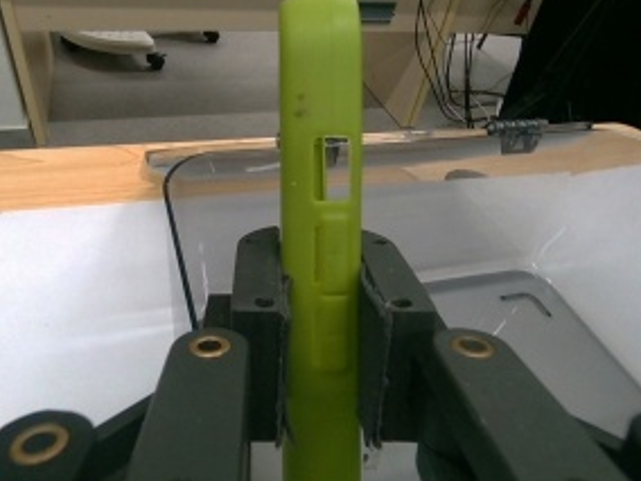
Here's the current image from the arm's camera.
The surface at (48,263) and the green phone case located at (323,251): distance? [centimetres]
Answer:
21.7 cm
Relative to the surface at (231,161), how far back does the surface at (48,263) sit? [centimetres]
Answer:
6.5 cm
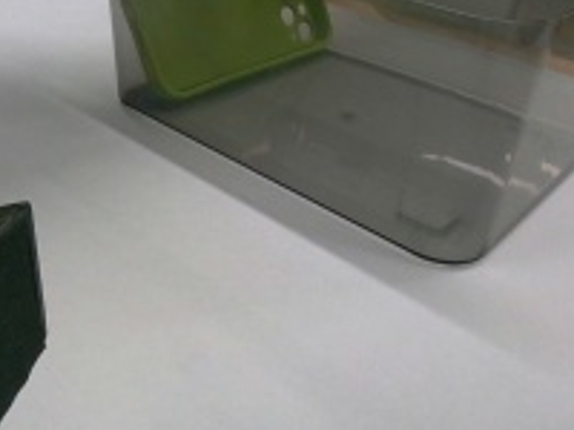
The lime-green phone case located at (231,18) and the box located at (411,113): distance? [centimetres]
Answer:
9.1 cm
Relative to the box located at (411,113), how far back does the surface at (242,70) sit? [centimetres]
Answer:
4.6 cm
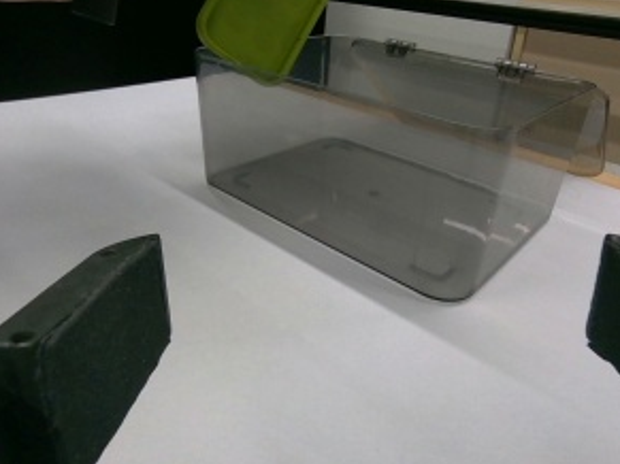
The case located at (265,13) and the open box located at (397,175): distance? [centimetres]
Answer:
18.0 cm
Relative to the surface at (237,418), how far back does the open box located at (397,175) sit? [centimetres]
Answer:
5.2 cm
